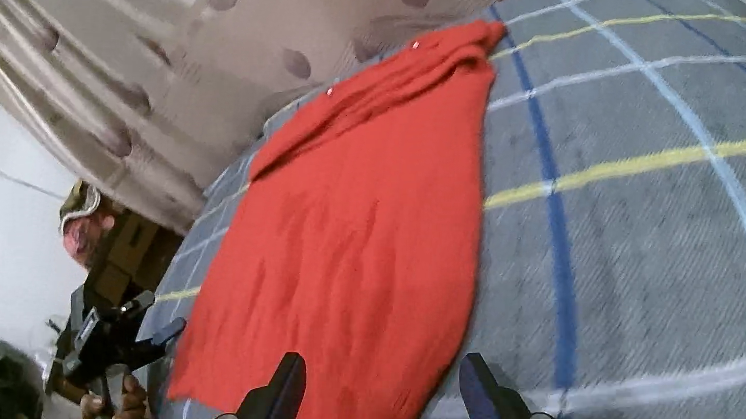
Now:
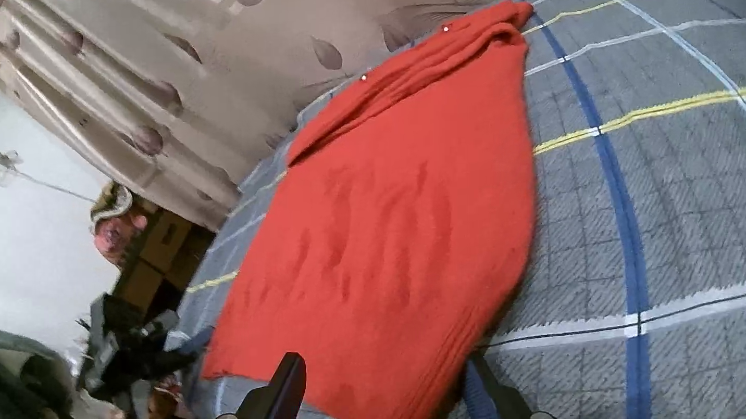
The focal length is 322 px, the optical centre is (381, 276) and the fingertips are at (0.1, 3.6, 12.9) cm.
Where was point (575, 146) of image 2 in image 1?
[525, 204]
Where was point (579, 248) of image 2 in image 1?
[514, 321]
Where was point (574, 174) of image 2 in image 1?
[520, 236]
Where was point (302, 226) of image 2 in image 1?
[260, 252]
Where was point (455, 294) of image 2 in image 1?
[396, 358]
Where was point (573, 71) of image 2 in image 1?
[537, 109]
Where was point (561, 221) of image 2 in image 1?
[501, 289]
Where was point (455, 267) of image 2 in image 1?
[395, 330]
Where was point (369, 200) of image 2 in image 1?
[321, 238]
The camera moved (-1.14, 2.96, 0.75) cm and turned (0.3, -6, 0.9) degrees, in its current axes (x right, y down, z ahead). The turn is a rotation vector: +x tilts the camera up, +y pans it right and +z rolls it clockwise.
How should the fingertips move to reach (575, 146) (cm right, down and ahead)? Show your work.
Match in image 1: (525, 204)
Lens distortion: too large to triangulate
Depth ≈ 13.6 cm
Right of the camera ≈ 10.2 cm
Down from the camera ≈ -6.8 cm
Offset = (right, down, depth) - fingertips = (10.2, -6.8, 13.6) - (0.1, 3.6, 12.9) = (10.1, -10.4, 0.7) cm
Between the fingers? no
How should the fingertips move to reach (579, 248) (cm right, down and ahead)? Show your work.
Match in image 1: (514, 321)
Lens distortion: too large to triangulate
Depth ≈ 11.1 cm
Right of the camera ≈ 7.9 cm
Down from the camera ≈ -1.1 cm
Offset = (right, down, depth) - fingertips = (7.9, -1.1, 11.1) - (0.1, 3.6, 12.9) = (7.8, -4.7, -1.8) cm
Between the fingers? no
